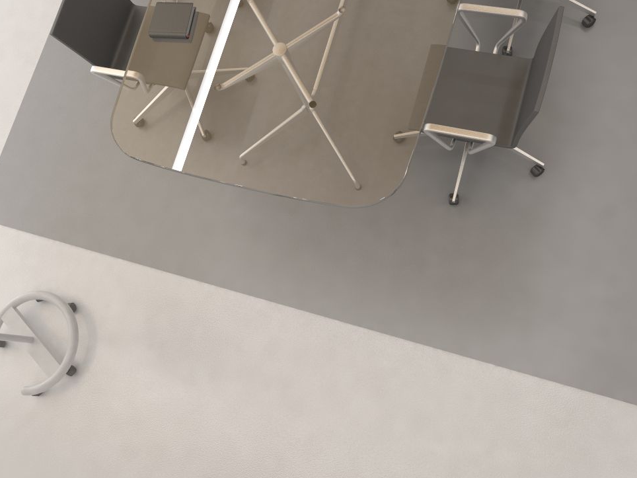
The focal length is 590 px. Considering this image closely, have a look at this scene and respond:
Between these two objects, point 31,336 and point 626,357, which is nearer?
point 626,357

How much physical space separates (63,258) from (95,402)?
825mm

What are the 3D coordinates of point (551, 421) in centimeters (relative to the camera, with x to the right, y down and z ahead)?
(101, 79, 255)

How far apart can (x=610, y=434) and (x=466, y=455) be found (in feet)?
2.00

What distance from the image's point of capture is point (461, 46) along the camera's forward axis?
3038 millimetres

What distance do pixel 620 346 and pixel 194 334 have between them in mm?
2003

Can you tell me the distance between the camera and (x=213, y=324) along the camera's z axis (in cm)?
300

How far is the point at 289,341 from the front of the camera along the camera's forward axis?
2.89 metres

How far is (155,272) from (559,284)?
6.65 ft

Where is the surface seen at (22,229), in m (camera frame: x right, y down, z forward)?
(-1.71, -0.06, 3.39)

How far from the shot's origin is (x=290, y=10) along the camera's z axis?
8.12 feet

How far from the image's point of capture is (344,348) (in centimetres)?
282

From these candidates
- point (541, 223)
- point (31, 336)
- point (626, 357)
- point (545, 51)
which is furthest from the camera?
point (31, 336)

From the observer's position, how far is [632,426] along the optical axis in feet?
8.10

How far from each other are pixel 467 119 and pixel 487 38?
0.77 metres

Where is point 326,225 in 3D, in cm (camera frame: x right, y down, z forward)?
(4, -7, 298)

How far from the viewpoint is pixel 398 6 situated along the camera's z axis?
236 centimetres

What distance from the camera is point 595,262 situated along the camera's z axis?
8.69ft

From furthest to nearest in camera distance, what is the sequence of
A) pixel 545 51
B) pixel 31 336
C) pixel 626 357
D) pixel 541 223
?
1. pixel 31 336
2. pixel 541 223
3. pixel 626 357
4. pixel 545 51

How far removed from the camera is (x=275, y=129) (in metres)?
2.36

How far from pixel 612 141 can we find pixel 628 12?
68cm

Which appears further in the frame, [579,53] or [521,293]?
[579,53]
